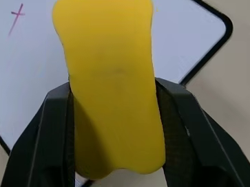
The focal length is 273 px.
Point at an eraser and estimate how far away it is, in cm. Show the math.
Position in the image: (111, 80)
Edges: (71, 87), (154, 78)
Size in pixels = √((154 - 71)² + (87 - 78)²) = 83 px
Physical size ≈ 2.7 cm
Distance = focal length · physical size / size in pixels = 273 · 2.7 / 83 = 8.9 cm
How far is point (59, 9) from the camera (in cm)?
9.4
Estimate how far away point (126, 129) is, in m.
0.08
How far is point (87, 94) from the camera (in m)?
0.09
